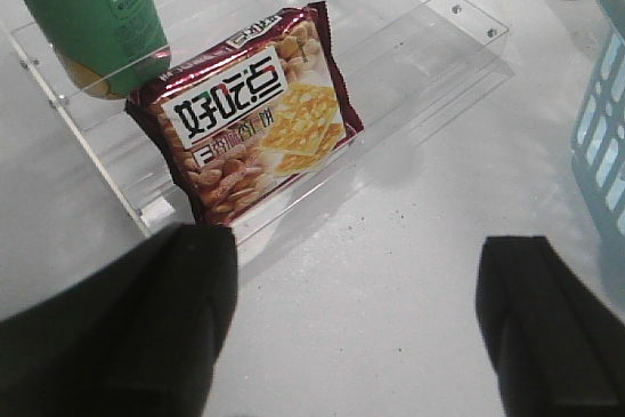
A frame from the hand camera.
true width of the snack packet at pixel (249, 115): 13.3cm
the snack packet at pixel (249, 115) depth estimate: 37.0cm
